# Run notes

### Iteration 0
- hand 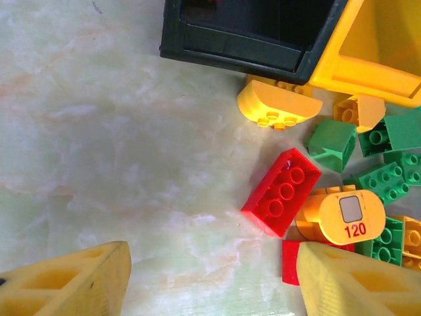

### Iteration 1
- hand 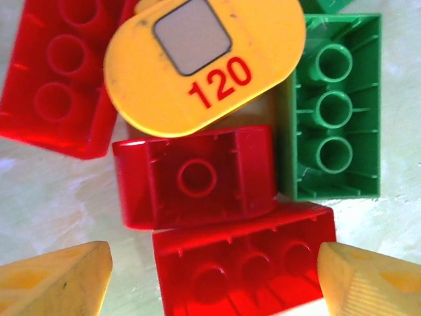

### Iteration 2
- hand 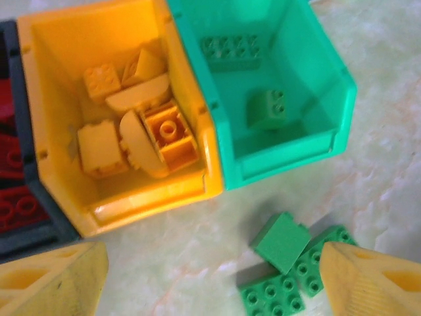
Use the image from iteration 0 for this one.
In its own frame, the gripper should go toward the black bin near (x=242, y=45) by 0.02m right and 0.05m up.
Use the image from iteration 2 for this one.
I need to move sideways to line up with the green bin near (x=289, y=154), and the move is 0.07m right.
